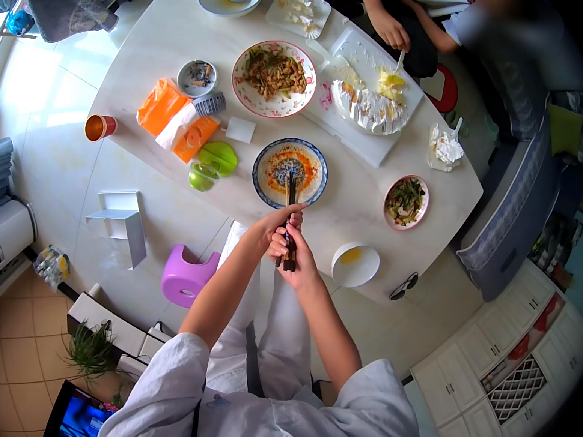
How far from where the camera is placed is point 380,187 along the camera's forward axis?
2.069 ft

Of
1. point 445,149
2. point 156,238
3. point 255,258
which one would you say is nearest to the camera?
point 255,258

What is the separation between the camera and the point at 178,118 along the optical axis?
42.4 cm

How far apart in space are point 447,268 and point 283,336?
4.592 ft

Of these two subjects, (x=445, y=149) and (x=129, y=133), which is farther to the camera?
(x=445, y=149)

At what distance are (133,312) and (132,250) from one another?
66.7cm

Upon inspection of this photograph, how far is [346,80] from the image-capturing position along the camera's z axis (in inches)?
18.87

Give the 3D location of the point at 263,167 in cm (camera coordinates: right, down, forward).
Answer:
(-6.8, -12.5, 55.7)

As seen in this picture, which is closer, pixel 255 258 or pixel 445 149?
pixel 255 258

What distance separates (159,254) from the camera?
3.690 ft

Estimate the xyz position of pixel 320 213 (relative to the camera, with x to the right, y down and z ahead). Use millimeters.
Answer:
(81, -14, 641)

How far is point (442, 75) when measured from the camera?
2.306 ft

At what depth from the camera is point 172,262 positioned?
1.007 m

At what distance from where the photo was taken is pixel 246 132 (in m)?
0.500

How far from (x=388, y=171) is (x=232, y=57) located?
0.512 meters

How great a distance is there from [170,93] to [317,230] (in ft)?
1.738

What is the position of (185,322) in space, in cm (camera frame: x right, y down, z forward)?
(-14.7, 15.0, 27.9)

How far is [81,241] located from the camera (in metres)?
0.995

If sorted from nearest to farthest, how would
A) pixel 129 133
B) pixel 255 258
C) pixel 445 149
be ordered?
1. pixel 255 258
2. pixel 129 133
3. pixel 445 149

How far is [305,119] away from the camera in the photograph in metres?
0.534

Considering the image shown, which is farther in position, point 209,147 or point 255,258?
point 209,147

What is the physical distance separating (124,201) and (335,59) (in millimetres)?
1120

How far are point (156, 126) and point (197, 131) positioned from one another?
108mm
